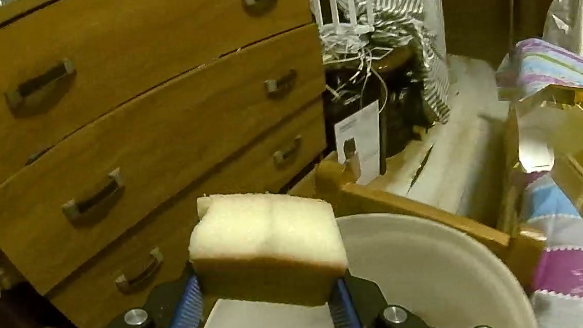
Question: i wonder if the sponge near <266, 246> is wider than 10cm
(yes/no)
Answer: no

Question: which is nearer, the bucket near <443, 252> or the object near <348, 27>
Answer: the bucket

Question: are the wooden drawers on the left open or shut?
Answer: they look shut

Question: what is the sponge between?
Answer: the sponge is between the two fingers of the gripper.

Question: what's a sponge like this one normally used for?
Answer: it's normally used for scrubbing and wiping things clean.

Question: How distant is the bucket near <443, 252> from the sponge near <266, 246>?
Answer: 20.9cm

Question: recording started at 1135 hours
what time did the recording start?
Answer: it started at 1135 hours.

